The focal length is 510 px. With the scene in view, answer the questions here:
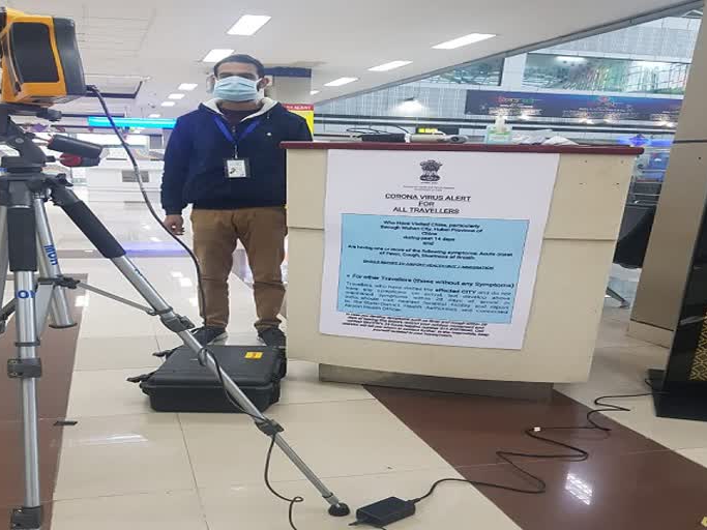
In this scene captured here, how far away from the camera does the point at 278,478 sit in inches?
59.1

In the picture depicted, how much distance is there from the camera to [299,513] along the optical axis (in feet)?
4.44

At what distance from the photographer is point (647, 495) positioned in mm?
1525

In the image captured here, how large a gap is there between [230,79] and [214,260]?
2.75ft

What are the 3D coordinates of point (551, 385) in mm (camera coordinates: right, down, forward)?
(824, 504, 2174)

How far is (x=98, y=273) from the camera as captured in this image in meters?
3.95

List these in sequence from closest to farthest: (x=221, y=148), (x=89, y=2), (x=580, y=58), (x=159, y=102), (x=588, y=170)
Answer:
(x=588, y=170) → (x=221, y=148) → (x=89, y=2) → (x=580, y=58) → (x=159, y=102)

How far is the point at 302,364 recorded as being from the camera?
2.40m

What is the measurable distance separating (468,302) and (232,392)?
3.52ft

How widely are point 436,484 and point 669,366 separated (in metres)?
1.23

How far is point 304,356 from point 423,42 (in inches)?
292

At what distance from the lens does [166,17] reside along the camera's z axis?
6.53m

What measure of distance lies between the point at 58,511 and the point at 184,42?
8228mm

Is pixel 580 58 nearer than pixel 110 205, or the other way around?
pixel 110 205

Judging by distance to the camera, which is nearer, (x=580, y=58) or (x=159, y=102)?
(x=580, y=58)

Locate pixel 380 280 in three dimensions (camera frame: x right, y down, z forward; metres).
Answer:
(0.11, 0.06, 2.05)

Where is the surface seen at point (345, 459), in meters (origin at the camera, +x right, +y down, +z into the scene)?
(-0.03, 0.62, 1.63)

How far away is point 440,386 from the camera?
2.18 meters

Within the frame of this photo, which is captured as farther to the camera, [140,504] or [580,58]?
[580,58]

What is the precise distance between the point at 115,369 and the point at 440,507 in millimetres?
1561

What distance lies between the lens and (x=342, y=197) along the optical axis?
2.00m

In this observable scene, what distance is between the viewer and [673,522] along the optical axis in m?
1.41

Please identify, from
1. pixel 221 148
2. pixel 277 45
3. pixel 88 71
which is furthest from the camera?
pixel 88 71
